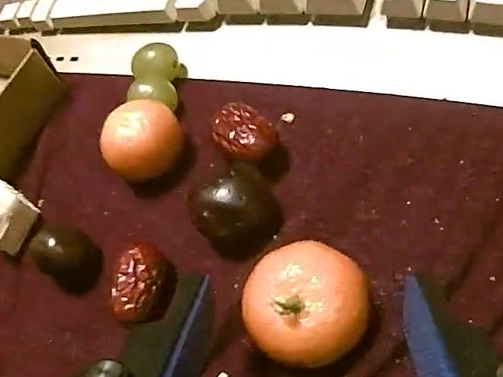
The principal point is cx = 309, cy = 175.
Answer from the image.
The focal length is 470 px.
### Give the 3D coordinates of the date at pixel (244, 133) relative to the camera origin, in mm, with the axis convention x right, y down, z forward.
(-22, -12, 170)

